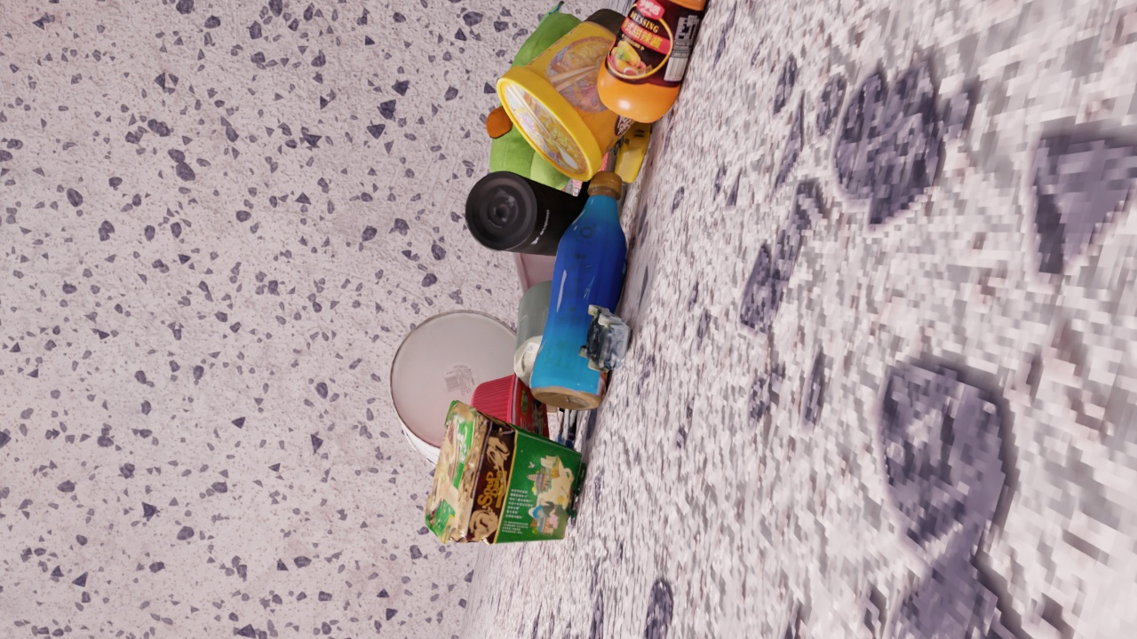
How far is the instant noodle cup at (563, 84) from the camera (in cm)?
73.3
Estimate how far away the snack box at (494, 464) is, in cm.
72.8
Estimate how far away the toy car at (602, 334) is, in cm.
62.6
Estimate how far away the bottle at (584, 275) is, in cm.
72.2
